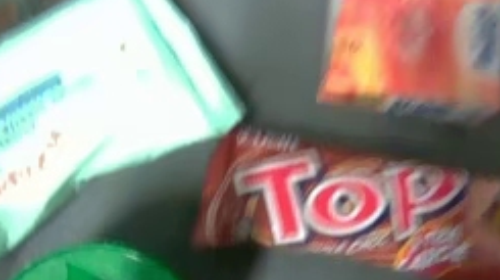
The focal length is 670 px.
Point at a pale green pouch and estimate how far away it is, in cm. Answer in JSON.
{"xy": [94, 90], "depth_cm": 25.6}
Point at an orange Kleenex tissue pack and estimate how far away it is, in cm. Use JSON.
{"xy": [421, 21], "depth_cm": 26.8}
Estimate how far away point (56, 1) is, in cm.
27.4
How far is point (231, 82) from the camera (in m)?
0.29
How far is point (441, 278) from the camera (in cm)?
27.8
